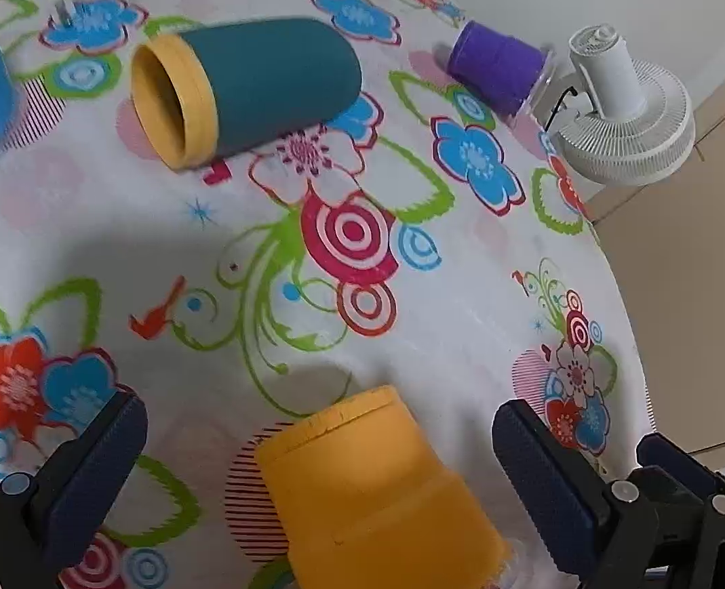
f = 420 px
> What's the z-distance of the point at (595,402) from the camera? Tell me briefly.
9.3 in, roughly.
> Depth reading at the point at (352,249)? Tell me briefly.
Roughly 8.0 in.
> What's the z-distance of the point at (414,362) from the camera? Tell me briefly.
About 7.5 in.
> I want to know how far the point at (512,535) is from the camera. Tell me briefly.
Close to 7.0 in.
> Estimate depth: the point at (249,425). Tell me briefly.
That's 5.9 in.
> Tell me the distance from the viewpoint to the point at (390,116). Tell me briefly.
Somewhere near 10.2 in.
